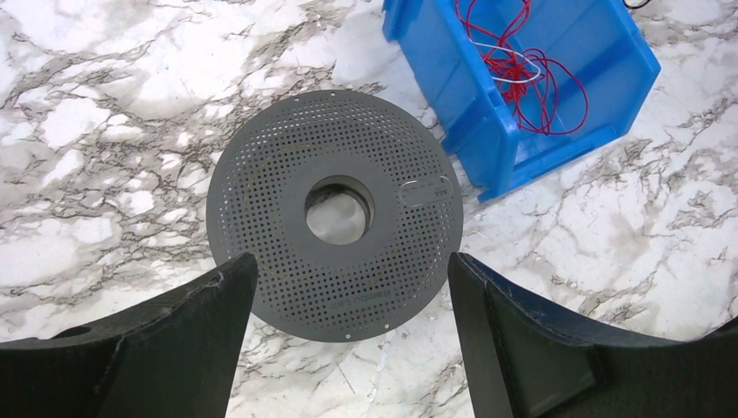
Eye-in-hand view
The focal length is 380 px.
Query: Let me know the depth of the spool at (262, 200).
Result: 11.4 inches.
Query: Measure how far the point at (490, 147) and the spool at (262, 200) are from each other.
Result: 7.3 inches.
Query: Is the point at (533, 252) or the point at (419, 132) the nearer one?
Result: The point at (419, 132).
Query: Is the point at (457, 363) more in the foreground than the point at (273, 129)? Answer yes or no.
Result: No.
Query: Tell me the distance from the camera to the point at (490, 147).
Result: 12.0 inches.
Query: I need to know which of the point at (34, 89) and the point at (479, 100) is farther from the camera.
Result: The point at (34, 89).
